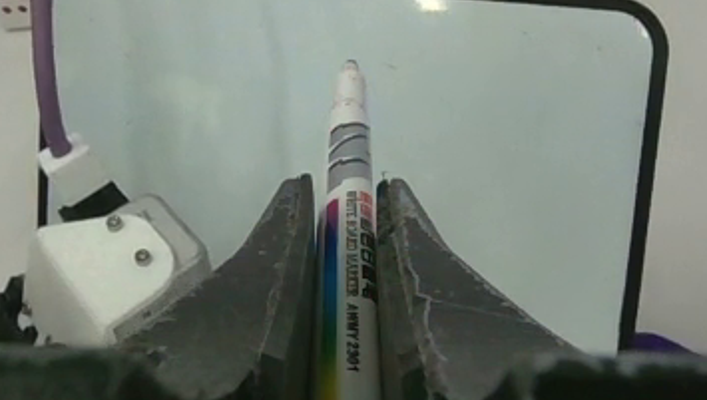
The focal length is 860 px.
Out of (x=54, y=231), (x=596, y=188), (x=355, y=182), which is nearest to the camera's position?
(x=355, y=182)

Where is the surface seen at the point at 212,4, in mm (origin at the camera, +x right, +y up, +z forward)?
(-64, 89, 384)

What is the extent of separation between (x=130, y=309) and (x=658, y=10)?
19.54 inches

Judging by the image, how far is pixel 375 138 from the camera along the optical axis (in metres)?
0.36

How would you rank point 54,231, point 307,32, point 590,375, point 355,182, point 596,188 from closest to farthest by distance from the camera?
point 590,375
point 355,182
point 54,231
point 596,188
point 307,32

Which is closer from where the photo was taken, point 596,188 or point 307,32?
point 596,188

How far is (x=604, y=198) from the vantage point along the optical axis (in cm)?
33.4

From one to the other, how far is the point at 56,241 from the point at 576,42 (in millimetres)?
203

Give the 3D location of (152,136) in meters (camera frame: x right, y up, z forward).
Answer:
(-0.096, 0.031, 0.412)

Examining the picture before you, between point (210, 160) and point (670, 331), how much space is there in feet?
0.82

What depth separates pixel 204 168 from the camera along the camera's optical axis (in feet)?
1.32

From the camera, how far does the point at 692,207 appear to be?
0.51 m

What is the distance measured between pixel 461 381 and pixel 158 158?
0.36m

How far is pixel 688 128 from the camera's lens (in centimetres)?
55.0

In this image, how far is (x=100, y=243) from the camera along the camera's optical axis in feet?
0.98

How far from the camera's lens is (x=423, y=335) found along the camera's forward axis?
0.272 ft

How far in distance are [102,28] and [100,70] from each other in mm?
20

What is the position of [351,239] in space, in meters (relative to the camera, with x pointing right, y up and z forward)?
(0.000, -0.006, 0.133)

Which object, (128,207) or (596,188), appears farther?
(596,188)

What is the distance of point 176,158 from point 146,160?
18 millimetres

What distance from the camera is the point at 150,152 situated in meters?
0.41

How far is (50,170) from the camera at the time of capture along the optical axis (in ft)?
0.98

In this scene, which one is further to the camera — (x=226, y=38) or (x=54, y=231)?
(x=226, y=38)
